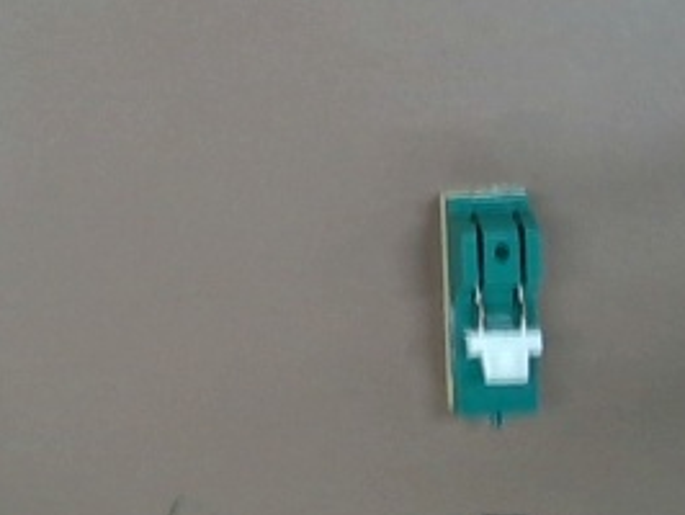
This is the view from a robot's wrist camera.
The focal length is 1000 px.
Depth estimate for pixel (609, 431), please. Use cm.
58.9 centimeters
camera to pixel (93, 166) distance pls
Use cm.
54.4 centimeters
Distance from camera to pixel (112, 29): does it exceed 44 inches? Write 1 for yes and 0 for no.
0
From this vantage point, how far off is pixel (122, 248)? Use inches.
21.7 inches
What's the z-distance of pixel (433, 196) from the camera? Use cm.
56.5 centimeters
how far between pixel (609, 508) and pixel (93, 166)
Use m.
0.351 meters
